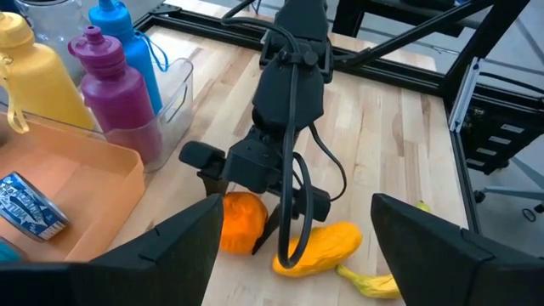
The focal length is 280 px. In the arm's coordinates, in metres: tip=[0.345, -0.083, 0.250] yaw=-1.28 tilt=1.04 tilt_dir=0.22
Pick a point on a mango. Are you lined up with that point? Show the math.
Mango: at (319, 247)
Where the gripper would land if lowered vertically: below the image
Gap right in the image ≈ 0.071 m
Gap up in the image ≈ 0.069 m
Image right, in the arm's axes = (cos(yaw), sin(yaw)) = (cos(-1.28), sin(-1.28)) = (0.287, -0.958)
Image up, in the arm's axes = (-sin(yaw), cos(yaw)) = (0.958, 0.287)
Move = gap right × image right + gap up × image up = 0.071 × (0.287, -0.958) + 0.069 × (0.958, 0.287) = (0.086, -0.048) m
Target = tip + move = (0.345, -0.083) + (0.086, -0.048) = (0.431, -0.131) m
Length of the move = √(0.086² + (-0.048)²) = 0.098 m
Lined up (within 0.02 m)? 0.098 ≥ 0.02, so no
